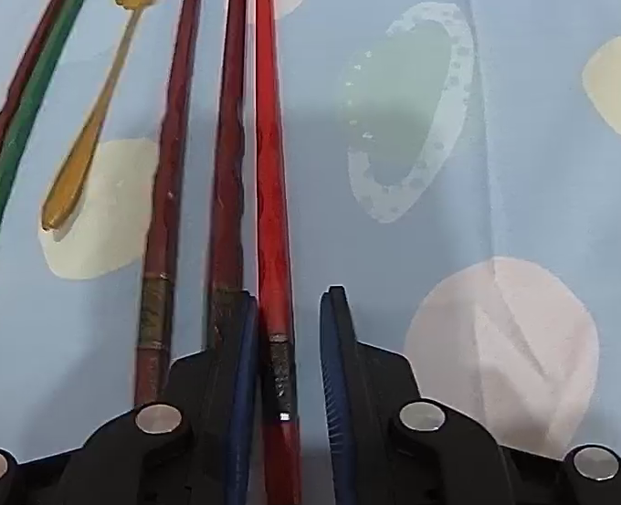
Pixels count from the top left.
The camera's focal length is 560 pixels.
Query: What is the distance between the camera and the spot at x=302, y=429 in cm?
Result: About 12.3 cm.
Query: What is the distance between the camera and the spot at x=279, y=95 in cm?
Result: About 16.0 cm.
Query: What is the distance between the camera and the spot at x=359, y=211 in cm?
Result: About 14.1 cm.
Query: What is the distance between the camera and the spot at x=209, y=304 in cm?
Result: About 13.8 cm.
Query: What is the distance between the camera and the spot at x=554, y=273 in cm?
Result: About 12.4 cm.
